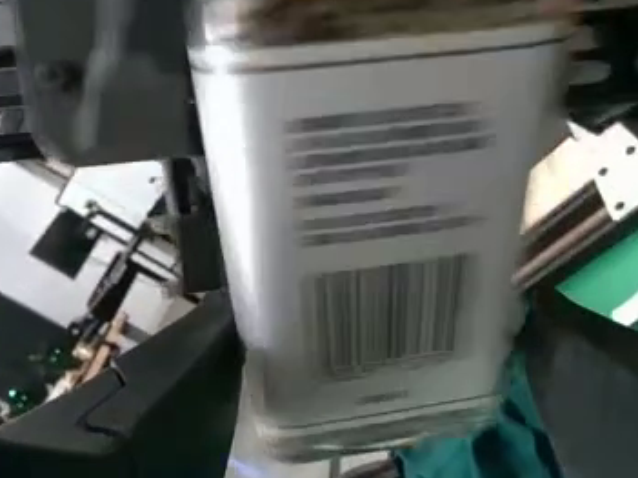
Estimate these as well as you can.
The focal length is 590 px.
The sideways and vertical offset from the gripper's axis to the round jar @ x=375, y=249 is 0.1 in to the left and 0.9 in up.
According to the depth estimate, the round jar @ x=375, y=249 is 3.2 in from the camera.
